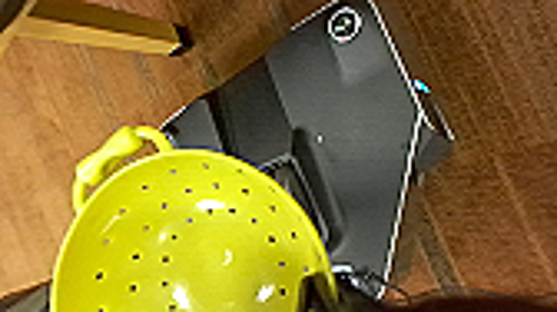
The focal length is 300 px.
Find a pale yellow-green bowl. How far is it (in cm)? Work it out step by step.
Position in the image: (190, 240)
Endpoints: (74, 219), (309, 219)
Size in the image = 309 − 74 = 235 px
Real size ≈ 10.7 cm
Distance from the camera = focal length × real size ÷ size in the image = 300 × 10.7 ÷ 235 = 13.7 cm
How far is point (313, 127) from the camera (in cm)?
57.4
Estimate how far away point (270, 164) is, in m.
0.664
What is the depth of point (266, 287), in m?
0.148
